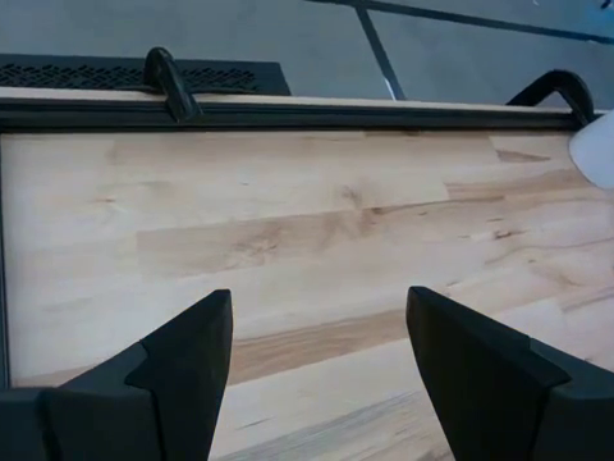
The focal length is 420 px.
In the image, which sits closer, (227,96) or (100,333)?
(100,333)

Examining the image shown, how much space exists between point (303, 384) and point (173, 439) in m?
0.274

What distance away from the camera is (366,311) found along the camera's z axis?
1.228 ft

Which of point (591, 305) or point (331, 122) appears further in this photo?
point (591, 305)

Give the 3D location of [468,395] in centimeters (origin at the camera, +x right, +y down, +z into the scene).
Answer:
(3.0, 3.1, 7.9)

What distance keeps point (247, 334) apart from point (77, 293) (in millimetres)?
128

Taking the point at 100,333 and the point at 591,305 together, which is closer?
the point at 100,333

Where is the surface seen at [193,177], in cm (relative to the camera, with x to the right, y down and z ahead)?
(-10.0, -4.7, 35.9)

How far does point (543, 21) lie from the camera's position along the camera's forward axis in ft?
9.742

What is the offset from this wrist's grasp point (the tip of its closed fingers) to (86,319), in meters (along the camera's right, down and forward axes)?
(-0.158, 0.042, 0.169)

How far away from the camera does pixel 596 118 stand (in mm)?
636

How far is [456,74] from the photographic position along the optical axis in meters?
2.207

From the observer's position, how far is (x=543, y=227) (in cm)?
53.2

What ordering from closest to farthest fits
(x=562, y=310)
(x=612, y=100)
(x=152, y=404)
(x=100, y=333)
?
(x=152, y=404)
(x=100, y=333)
(x=562, y=310)
(x=612, y=100)

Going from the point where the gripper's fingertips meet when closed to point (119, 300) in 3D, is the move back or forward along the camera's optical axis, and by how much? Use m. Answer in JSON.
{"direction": "forward", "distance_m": 0.183}

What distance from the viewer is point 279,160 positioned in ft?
1.331

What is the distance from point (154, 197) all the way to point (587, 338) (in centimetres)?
48.7

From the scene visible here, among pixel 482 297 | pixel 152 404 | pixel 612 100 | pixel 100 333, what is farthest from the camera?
pixel 612 100

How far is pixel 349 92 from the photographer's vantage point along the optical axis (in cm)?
179.0

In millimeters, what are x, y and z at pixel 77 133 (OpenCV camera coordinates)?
(-191, -80, 332)

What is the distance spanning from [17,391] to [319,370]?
31.6cm

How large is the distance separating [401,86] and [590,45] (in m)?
2.085

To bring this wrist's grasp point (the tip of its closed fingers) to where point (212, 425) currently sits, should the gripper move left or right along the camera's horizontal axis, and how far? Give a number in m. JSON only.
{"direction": "left", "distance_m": 0.023}

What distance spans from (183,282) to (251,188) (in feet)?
0.359

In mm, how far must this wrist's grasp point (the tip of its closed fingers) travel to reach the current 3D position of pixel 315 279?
258

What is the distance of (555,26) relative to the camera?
118.81 inches

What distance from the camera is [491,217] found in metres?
0.499
